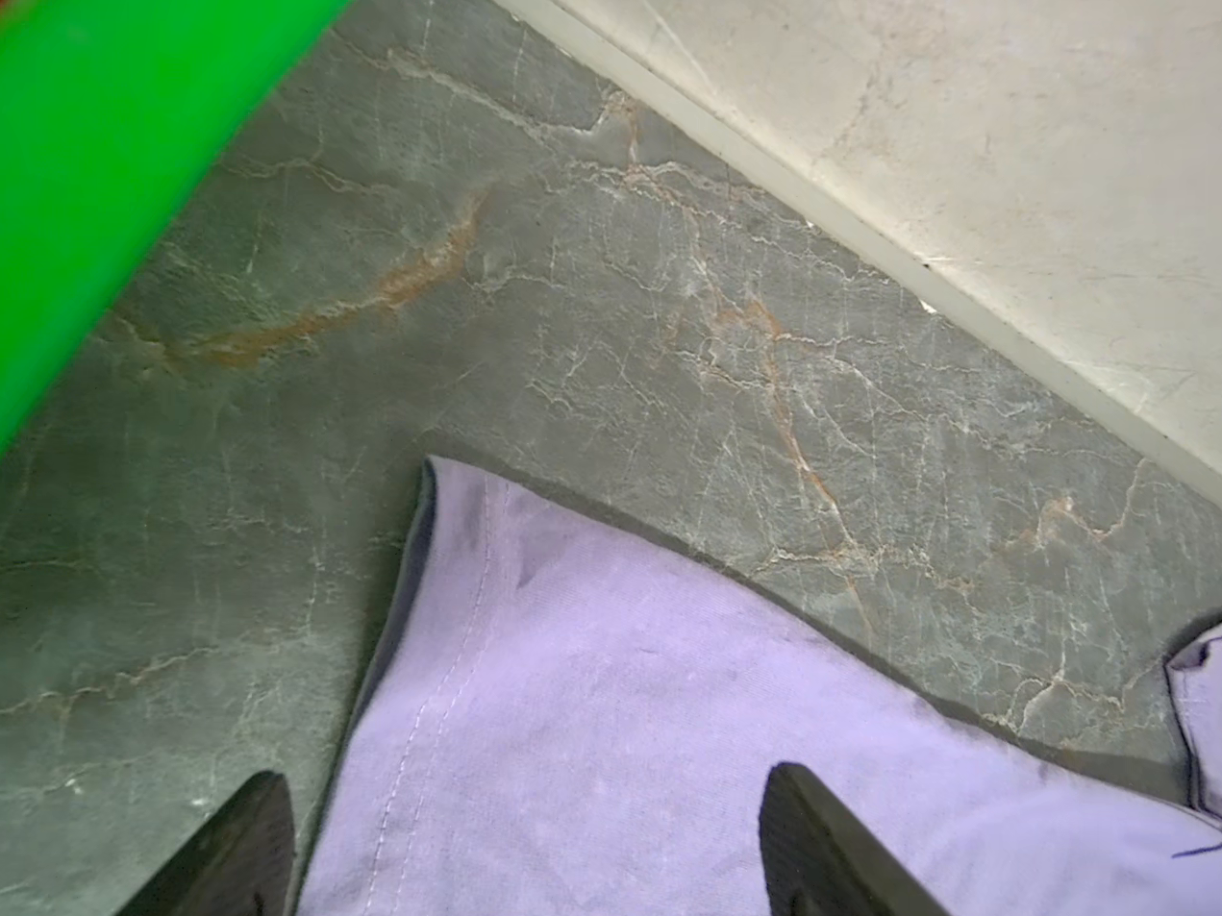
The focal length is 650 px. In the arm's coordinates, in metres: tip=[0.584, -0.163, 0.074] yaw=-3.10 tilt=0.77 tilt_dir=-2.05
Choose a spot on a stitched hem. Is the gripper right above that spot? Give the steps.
Stitched hem: pixel (405, 776)
Where the gripper would land: (416, 743)
Error right in the image ~ -0.002 m
Error up in the image ~ -0.006 m
Image right, in the arm's axes = (cos(yaw), sin(yaw)) = (cos(-3.10), sin(-3.10)) = (-0.999, -0.042)
Image up, in the arm's axes = (-sin(yaw), cos(yaw)) = (0.042, -0.999)
Move = error right * image right + error up * image up = -0.002 * (-0.999, -0.042) + (-0.006) * (0.042, -0.999) = (0.002, 0.006) m
Goal = tip + move = (0.584, -0.163) + (0.002, 0.006) = (0.586, -0.157) m
Length of the move = sqrt(0.002**2 + 0.006**2) = 0.006 m
Lined up (within 0.02 m)? 0.006 < 0.02, so yes
